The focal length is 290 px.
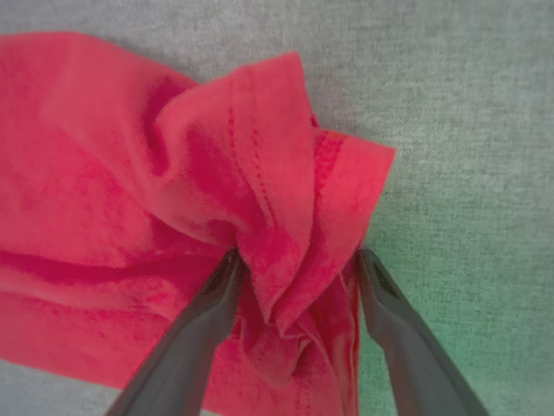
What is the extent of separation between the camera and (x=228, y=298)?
0.079 m

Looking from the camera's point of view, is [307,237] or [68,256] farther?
[68,256]

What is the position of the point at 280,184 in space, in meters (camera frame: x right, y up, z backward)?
(0.001, 0.006, -0.078)

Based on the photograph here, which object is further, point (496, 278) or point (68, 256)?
point (68, 256)

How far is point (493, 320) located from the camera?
0.276 ft

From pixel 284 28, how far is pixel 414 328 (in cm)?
9.3

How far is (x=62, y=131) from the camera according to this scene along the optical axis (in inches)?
3.91

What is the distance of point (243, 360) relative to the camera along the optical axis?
0.099 meters

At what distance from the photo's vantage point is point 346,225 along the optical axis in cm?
8.0

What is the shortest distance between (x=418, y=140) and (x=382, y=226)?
0.029 m

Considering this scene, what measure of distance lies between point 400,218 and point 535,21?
0.227 ft

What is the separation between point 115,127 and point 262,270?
61 mm

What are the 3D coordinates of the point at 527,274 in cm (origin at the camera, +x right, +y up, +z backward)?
(7.7, -2.0, -8.0)

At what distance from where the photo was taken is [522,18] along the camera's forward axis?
0.074m

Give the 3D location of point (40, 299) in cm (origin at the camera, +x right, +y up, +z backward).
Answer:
(-9.0, -3.5, -11.2)

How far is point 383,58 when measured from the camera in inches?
3.28

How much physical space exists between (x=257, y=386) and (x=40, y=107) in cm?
12.2

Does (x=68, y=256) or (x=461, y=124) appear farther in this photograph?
(x=68, y=256)

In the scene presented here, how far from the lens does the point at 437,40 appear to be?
0.080 meters

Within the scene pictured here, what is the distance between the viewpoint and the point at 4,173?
0.108 m

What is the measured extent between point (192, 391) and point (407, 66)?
103mm
